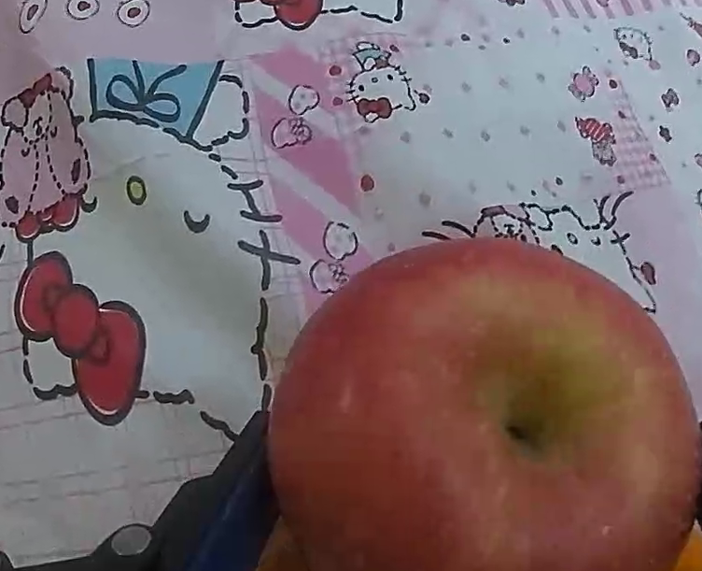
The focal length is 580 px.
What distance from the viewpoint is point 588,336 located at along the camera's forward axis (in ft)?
0.28

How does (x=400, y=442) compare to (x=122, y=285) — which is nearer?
(x=400, y=442)

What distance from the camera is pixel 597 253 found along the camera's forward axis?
0.18 metres

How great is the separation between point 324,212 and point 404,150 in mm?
35

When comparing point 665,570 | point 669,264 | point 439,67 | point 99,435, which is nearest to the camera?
point 665,570

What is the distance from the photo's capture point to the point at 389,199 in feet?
0.61

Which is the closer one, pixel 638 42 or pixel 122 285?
pixel 122 285

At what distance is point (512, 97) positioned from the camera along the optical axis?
0.657 ft

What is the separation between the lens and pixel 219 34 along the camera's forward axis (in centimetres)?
20.6

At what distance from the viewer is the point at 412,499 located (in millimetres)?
75

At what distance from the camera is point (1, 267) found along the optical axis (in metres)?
0.17

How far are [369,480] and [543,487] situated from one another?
25mm

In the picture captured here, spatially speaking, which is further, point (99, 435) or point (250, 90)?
point (250, 90)

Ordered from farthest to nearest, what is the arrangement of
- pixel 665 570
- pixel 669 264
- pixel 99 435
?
pixel 669 264
pixel 99 435
pixel 665 570

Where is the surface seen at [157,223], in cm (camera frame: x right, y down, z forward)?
(-6.3, -1.9, 17.7)

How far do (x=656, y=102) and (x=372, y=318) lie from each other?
18.3cm

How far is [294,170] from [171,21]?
0.287 feet

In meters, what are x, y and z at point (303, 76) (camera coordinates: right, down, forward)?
(-0.020, -0.075, 0.201)

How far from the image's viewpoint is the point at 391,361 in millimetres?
83

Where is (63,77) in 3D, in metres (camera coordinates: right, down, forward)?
(-0.114, -0.076, 0.191)

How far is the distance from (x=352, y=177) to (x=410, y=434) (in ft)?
0.40

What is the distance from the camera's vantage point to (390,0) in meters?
0.21

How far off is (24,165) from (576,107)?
20.8 cm
